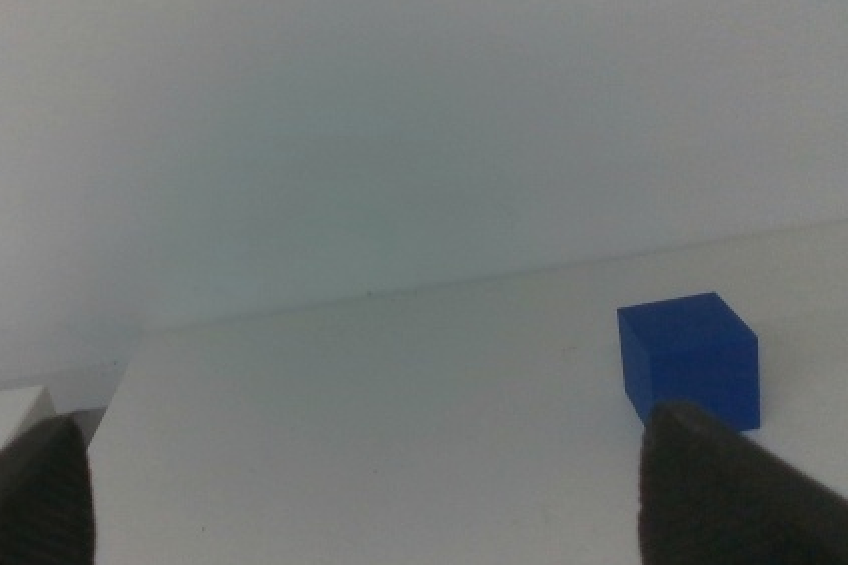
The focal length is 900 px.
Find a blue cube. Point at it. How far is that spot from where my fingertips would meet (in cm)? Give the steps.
Where the fingertips would meet: pixel (375, 465), depth ≈ 11.9 cm
Blue cube: pixel (689, 344), depth ≈ 42.9 cm
Ahead = object depth - fingertip depth = 42.9 - 11.9 = 31.0 cm
Right of the fingertips ≈ 15.8 cm
Down from the fingertips ≈ 1.7 cm
Total distance = √(ahead² + right² + down²) = √(31.0² + 15.8² + 1.7²) = 34.8 cm
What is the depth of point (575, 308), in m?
0.591
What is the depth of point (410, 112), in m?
0.617
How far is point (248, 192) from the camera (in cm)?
64.3
